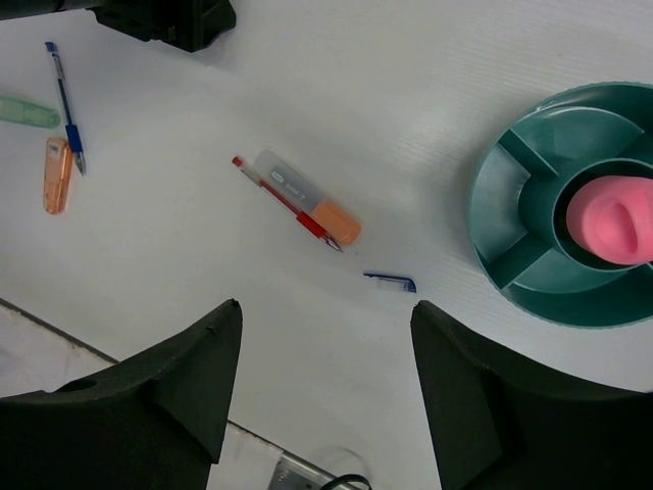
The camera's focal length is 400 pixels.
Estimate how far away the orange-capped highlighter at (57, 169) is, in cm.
44.2
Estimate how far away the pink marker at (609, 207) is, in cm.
19.5
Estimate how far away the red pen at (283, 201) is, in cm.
38.6
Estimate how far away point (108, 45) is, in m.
0.401
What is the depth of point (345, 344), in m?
0.400
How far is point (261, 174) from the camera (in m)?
0.387
